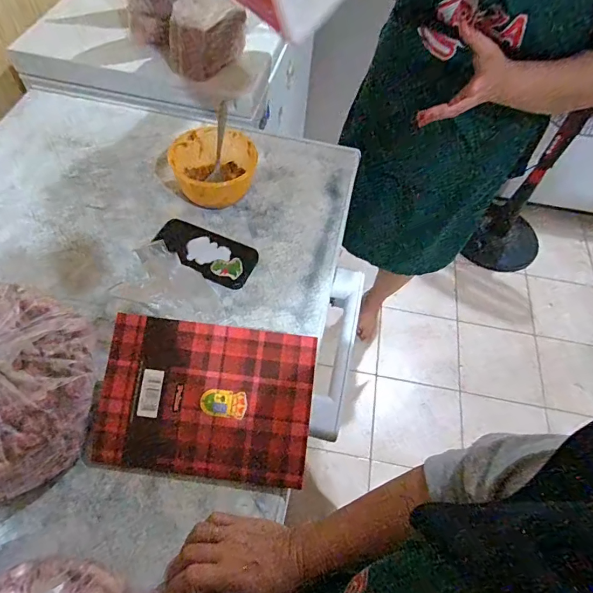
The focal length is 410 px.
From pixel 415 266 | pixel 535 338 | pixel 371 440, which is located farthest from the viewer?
pixel 535 338

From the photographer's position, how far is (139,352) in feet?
1.567

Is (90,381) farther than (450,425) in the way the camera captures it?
No

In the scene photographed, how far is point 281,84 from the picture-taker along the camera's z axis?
1.165m

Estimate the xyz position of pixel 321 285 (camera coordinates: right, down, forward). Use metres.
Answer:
(0.037, -0.013, 0.636)

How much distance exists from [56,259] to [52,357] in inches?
9.29

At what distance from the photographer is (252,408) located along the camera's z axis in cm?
46.8

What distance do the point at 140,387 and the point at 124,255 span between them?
0.797 ft

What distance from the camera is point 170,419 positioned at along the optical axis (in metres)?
0.462

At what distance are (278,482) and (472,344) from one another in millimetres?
1349

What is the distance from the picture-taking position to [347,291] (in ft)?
2.166

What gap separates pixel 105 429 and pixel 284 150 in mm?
577

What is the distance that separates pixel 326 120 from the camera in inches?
70.65

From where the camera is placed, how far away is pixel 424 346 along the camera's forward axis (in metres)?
1.572

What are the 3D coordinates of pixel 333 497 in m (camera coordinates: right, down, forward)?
(0.111, 0.604, 1.189)

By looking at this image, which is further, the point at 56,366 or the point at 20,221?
the point at 20,221

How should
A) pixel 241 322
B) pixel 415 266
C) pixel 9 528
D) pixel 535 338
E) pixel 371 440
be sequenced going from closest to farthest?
pixel 9 528 → pixel 241 322 → pixel 415 266 → pixel 371 440 → pixel 535 338

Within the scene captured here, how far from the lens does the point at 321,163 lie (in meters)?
0.779

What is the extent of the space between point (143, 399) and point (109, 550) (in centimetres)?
16.1

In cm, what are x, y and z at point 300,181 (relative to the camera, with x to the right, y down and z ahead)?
(0.6, -19.8, 74.6)

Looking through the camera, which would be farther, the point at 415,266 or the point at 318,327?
the point at 415,266

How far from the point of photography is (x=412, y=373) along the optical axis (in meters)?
1.508

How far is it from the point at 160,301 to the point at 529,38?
44.13 inches
